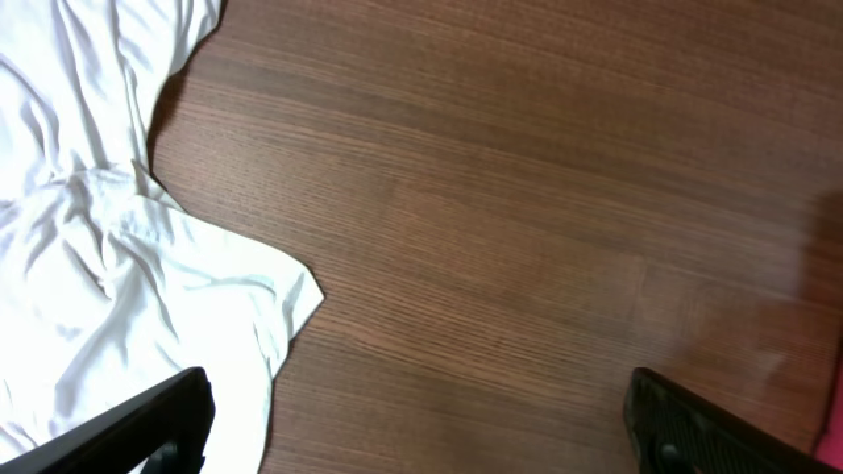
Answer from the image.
How far must the arm move sideways so the gripper is aligned with the large white shirt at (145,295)? Use a full sentence. Answer: The left-right offset of the large white shirt with respect to the end effector is 14.8 centimeters to the left.
What's the along-axis gap between the gripper tips and the large white shirt? Use a full sentence. Answer: The forward distance from the fingertips along the tool axis to the large white shirt is 12.0 centimeters.
